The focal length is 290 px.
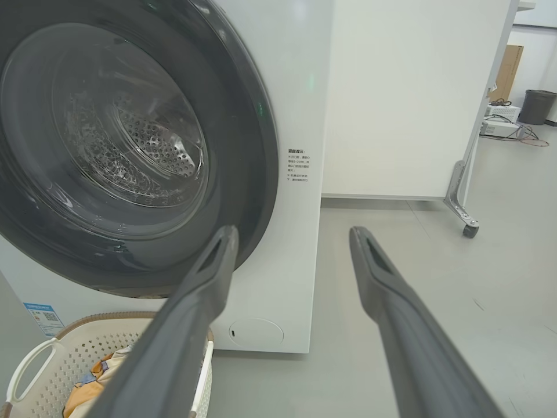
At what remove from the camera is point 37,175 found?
43.0 centimetres

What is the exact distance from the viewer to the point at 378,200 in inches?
49.56

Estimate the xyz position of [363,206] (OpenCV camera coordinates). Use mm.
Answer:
(355, -10, 1212)

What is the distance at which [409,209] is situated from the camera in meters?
1.183

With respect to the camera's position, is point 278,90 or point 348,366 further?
point 348,366

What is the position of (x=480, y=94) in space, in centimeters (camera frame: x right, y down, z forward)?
(64.6, -36.8, 92.3)

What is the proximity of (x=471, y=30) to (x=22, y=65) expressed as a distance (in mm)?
1053

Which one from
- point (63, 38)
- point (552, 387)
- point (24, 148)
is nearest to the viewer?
point (63, 38)

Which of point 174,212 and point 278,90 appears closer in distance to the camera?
point 278,90

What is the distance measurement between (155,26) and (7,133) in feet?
0.942

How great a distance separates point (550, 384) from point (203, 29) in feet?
2.805

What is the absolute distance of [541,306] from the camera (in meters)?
0.713

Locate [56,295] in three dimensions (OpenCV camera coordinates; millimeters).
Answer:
(-414, 161, 518)

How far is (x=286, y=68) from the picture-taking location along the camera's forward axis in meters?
0.328

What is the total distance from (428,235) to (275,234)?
79.7 cm

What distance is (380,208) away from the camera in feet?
3.913

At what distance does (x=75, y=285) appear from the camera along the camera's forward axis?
0.501m

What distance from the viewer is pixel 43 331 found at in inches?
22.68

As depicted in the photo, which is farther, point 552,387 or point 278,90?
point 552,387

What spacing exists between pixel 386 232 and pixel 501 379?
564mm

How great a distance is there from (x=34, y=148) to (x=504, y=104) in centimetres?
330.4

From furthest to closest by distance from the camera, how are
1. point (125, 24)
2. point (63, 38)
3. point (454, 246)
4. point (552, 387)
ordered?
point (454, 246) → point (552, 387) → point (63, 38) → point (125, 24)

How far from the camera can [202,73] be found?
1.004 ft
